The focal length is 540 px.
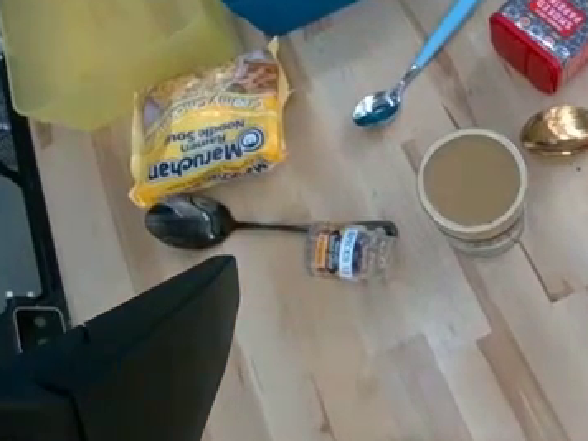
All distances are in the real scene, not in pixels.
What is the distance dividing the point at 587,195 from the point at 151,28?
42.5cm

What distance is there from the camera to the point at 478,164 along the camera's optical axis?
276mm

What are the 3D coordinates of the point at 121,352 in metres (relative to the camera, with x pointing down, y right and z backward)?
(0.017, -0.021, -0.073)

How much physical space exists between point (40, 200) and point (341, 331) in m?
0.321

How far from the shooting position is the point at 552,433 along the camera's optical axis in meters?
0.328

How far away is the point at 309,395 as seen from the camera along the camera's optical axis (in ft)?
1.308

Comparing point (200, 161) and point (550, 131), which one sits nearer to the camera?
point (550, 131)

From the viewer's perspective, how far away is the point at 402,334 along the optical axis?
0.380m

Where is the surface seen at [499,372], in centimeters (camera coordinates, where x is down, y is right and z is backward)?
(10.2, 13.8, -34.8)

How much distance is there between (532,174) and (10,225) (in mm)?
1707

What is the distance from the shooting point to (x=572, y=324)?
33.5 centimetres

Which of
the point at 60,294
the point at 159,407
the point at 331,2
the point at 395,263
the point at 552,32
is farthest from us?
the point at 60,294

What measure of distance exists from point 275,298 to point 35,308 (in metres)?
0.196

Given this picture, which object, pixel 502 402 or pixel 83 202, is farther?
pixel 83 202

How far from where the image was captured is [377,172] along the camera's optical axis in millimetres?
413

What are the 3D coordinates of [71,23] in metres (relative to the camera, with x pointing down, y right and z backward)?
(-0.203, -0.225, -0.582)

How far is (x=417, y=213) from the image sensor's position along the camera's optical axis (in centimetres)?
39.4

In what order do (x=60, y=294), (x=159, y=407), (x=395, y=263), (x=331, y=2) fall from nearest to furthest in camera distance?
(x=159, y=407) < (x=395, y=263) < (x=331, y=2) < (x=60, y=294)

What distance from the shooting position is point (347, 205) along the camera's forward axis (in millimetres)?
418

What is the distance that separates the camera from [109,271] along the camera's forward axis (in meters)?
0.493

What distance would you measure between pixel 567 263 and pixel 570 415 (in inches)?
3.84

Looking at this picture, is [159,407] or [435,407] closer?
[159,407]

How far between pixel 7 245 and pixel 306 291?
5.131ft
